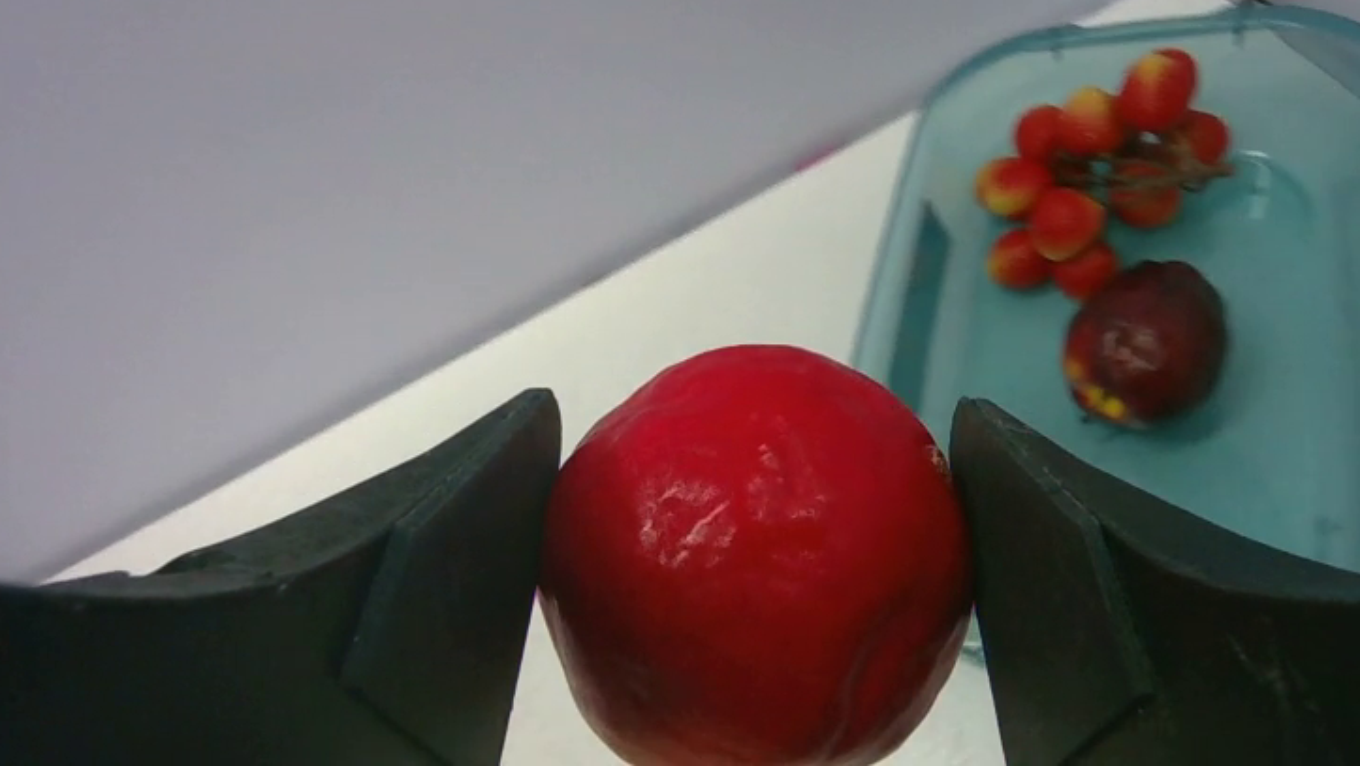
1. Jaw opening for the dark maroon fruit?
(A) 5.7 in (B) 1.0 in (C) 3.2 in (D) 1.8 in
C
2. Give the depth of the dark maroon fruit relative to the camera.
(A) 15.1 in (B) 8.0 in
A
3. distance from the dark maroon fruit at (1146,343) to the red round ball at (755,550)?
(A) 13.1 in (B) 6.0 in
A
